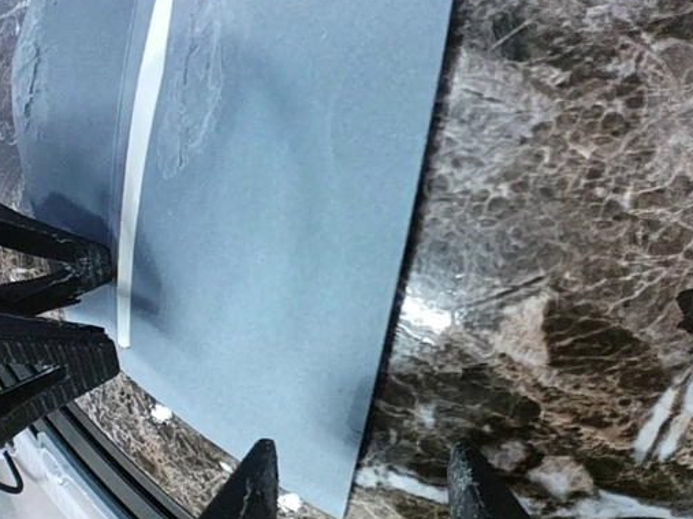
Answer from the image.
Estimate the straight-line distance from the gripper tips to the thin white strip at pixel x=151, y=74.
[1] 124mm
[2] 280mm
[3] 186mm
[1] 124mm
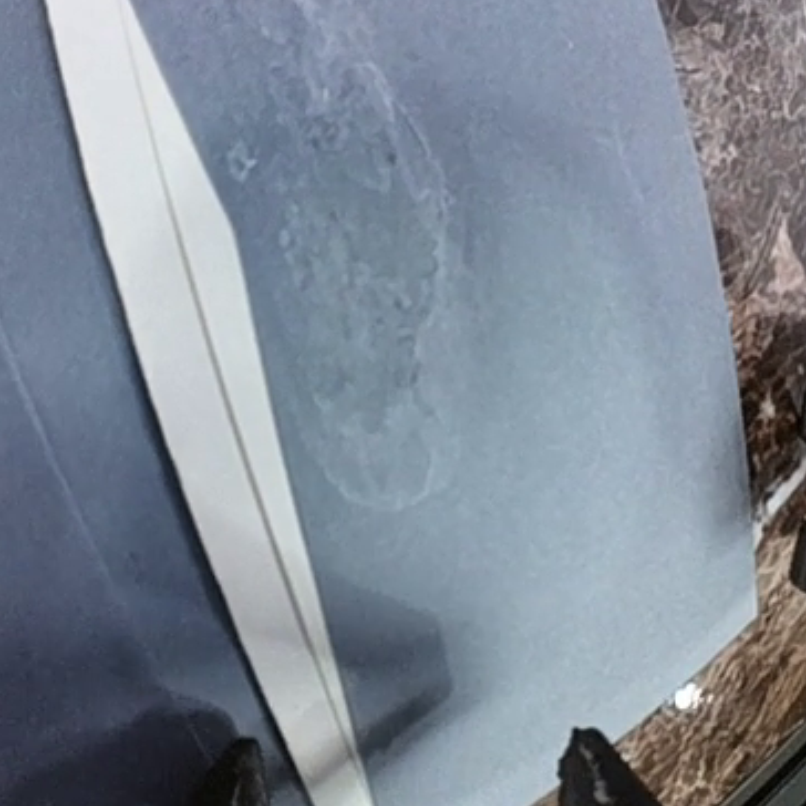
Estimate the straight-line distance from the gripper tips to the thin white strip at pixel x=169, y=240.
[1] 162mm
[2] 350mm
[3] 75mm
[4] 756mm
[3] 75mm
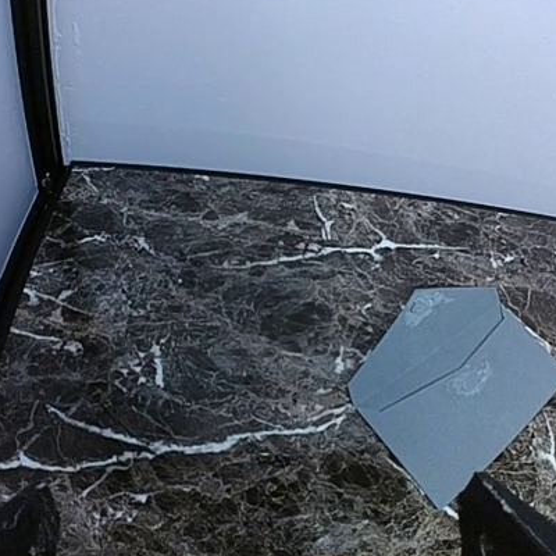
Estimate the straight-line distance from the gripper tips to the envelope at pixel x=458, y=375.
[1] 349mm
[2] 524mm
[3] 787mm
[1] 349mm
